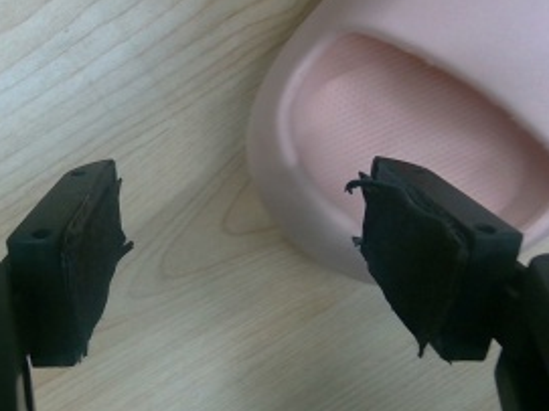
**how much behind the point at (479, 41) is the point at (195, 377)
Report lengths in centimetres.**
3.5 cm more distance.

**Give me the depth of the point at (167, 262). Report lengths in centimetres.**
I'd estimate 16.6 cm.

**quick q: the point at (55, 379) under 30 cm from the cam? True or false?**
true

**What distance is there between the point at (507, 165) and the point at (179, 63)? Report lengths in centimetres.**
My estimate is 12.2 cm.

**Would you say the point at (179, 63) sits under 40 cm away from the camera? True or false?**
true

